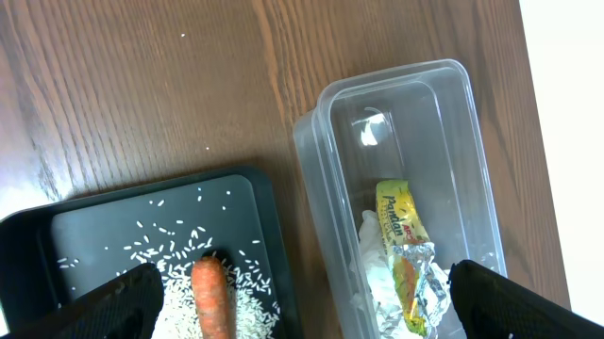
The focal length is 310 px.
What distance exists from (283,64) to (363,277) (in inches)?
8.11

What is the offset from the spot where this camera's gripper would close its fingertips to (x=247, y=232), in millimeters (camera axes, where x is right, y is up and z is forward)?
(-51, -24, 190)

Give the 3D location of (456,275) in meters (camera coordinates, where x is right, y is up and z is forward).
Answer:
(0.047, -0.033, 0.094)

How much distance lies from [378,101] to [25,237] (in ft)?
1.06

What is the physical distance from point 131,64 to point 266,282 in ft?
0.75

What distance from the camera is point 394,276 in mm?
285

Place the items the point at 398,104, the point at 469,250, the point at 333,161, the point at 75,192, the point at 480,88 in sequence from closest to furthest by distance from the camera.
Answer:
the point at 333,161 → the point at 75,192 → the point at 469,250 → the point at 398,104 → the point at 480,88

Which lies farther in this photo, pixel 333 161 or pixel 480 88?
pixel 480 88

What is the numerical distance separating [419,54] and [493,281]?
32.7 cm

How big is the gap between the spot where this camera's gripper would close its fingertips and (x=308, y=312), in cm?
24.1

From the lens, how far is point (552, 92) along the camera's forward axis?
393mm

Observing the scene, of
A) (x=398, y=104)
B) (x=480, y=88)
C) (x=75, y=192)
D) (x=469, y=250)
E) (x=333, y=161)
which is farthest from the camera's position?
(x=480, y=88)

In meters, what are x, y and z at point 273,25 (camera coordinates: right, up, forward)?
(-0.030, 0.139, 0.293)

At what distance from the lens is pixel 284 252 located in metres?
0.29

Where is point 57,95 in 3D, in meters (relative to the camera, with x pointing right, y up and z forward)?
(-0.194, 0.059, 0.238)

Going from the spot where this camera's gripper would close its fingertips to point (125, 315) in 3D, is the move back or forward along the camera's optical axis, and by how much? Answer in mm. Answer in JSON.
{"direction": "back", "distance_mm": 19}

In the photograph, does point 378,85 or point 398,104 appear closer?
point 378,85

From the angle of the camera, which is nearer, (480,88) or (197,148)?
(197,148)

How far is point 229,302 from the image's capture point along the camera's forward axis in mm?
269

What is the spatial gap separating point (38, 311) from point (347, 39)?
0.35m

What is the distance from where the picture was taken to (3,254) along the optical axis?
0.657ft

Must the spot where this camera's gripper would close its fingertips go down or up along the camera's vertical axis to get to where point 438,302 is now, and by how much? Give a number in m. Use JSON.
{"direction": "down", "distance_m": 0.074}

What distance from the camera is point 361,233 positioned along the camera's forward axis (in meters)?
0.31

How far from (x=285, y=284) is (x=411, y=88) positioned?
0.22 meters

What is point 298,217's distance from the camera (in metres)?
0.30

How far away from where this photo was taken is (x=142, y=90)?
25.7 cm

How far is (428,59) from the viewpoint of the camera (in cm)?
35.3
